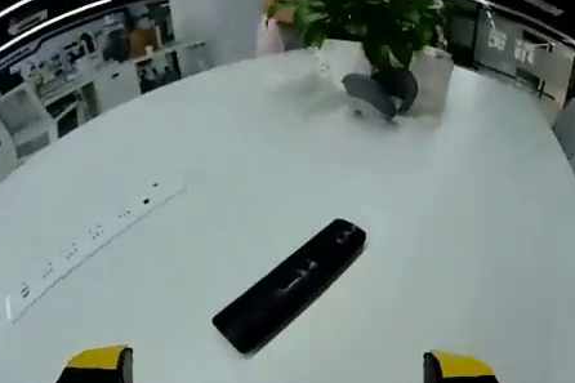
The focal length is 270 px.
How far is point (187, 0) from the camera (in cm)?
220.7
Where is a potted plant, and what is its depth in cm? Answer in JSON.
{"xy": [369, 26], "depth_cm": 40.1}
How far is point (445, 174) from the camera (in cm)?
32.1
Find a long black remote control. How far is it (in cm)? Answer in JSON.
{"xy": [270, 304], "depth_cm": 19.4}
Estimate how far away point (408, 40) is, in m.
0.402
